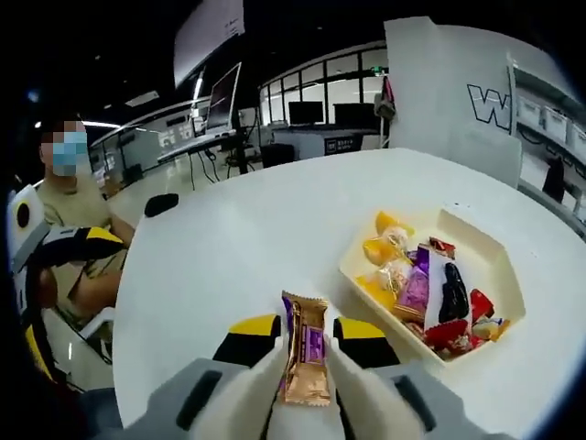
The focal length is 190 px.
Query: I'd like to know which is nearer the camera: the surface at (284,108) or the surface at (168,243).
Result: surface at (168,243)
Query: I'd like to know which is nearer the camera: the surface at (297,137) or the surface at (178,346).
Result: surface at (178,346)
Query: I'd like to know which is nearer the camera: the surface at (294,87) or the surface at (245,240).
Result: surface at (245,240)
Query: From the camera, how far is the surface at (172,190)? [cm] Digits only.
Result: 341
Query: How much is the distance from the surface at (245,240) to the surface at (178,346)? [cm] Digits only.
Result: 16
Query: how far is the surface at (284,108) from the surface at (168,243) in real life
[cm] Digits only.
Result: 550
